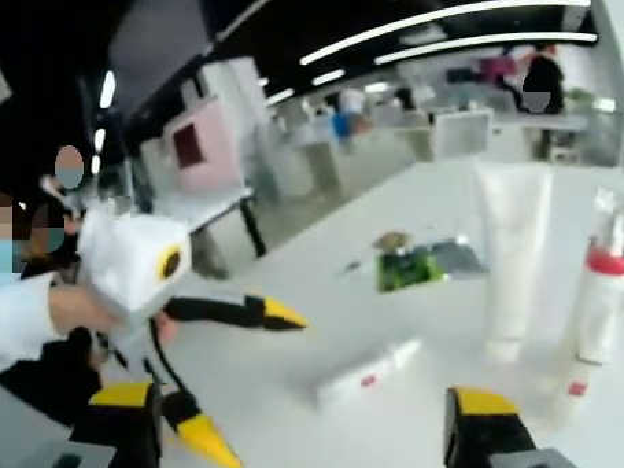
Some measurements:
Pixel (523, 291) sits 18.7 centimeters from the camera.
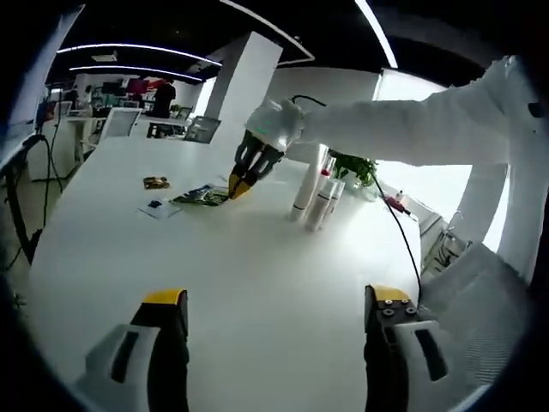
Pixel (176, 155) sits 58.8 centimeters from the camera.
